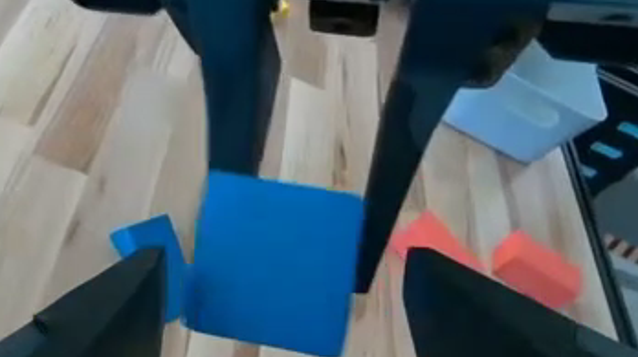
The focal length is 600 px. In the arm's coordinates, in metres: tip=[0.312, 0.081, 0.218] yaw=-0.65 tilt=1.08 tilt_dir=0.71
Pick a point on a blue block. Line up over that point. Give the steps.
Blue block: pixel (275, 260)
Spot straight below the gripper: (297, 277)
Offset right in the picture ≈ -0.004 m
Offset up in the picture ≈ 0.003 m
Picture right, in the arm's axes = (cos(yaw), sin(yaw)) = (cos(-0.65), sin(-0.65)) = (0.796, -0.605)
Picture up, in the arm's axes = (-sin(yaw), cos(yaw)) = (0.605, 0.796)
Move = offset right × picture right + offset up × picture up = -0.004 × (0.796, -0.605) + 0.003 × (0.605, 0.796) = (-0.001, 0.005) m
New position = tip + move = (0.312, 0.081) + (-0.001, 0.005) = (0.311, 0.086) m
Distance to move = √((-0.001)² + 0.005²) = 0.005 m
Lined up to begin with (within 0.02 m)? 0.005 < 0.02, so yes
